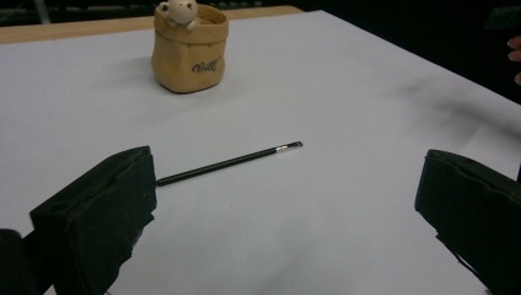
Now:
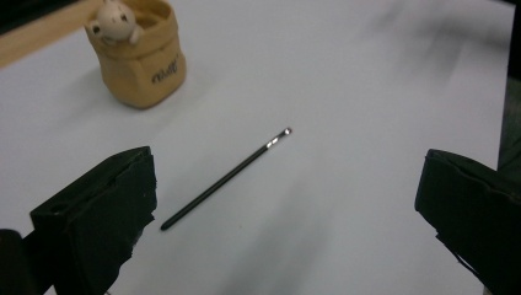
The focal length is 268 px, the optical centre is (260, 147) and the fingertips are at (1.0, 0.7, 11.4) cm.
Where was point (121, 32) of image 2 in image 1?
[182, 17]
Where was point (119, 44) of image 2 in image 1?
[178, 27]
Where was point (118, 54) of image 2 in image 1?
[173, 36]
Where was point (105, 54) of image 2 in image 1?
[162, 34]
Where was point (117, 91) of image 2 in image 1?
[159, 70]
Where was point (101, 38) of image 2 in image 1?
[165, 19]
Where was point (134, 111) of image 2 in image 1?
[167, 92]
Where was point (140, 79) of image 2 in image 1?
[183, 63]
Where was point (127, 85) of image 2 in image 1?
[169, 65]
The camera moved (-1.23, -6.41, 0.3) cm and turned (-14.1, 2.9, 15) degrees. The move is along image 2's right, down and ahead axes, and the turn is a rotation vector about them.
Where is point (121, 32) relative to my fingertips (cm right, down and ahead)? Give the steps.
In image 1: (182, 17)
Lens distortion: small
Corrected for the turn = (182, 17) rotated by (14.1, -2.9, -15) degrees = (106, -47)
Disparity in y = -47 - 32 = -79 px
Pixels from centre = -47 - 147 = -194 px
Depth = (focal length * move down - pixels from centre * move ahead) / disparity = (268 * (-6.41) - (-194) * 0.3) / (-79) = (-1717.88 - (-58.2)) / (-79) = -1659.68 / (-79) = 21.0 cm
Right of the camera ~ -11.1 cm
Down from the camera ~ -9.1 cm
From the fingertips = (right, down, depth) - fingertips = (-11.1, -9.1, 21.0) - (1.0, 0.7, 11.4) = (-12.1, -9.8, 9.6) cm
If I closed now, would that point be between the fingertips? no
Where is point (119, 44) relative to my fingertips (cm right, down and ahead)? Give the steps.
In image 1: (178, 27)
Lens distortion: small
Corrected for the turn = (178, 27) rotated by (14.1, -2.9, -15) degrees = (106, -33)
Disparity in y = -33 - 44 = -77 px
Pixels from centre = -33 - 147 = -180 px
Depth = (focal length * move down - pixels from centre * move ahead) / disparity = (268 * (-6.41) - (-180) * 0.3) / (-77) = (-1717.88 - (-54)) / (-77) = -1663.88 / (-77) = 21.6 cm
Right of the camera = (x - centre x) * depth / focal length = (119 - 260) * 21.6 / 268 = -11.4 cm
Down from the camera = (y - centre y) * depth / focal length = (44 - 147) * 21.6 / 268 = -8.3 cm
From the fingertips = (right, down, depth) - fingertips = (-11.4, -8.3, 21.6) - (1.0, 0.7, 11.4) = (-12.4, -9.0, 10.2) cm
If I closed now, would that point be between the fingertips? no
